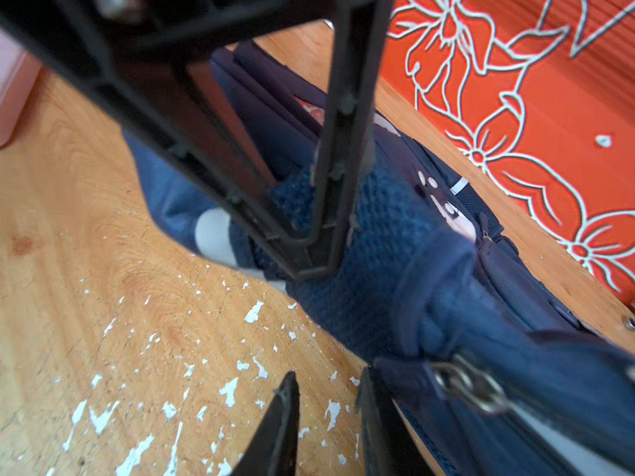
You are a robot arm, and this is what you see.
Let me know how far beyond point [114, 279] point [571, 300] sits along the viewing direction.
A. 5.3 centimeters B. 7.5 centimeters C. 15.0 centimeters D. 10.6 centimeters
C. 15.0 centimeters
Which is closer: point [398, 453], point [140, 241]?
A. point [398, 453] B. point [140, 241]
A. point [398, 453]
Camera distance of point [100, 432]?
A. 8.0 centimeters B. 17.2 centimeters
B. 17.2 centimeters
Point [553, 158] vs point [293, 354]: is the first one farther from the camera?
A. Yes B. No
A. Yes
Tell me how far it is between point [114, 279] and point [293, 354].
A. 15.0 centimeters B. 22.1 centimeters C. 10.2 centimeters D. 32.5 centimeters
A. 15.0 centimeters
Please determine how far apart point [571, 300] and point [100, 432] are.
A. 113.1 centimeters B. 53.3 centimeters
B. 53.3 centimeters
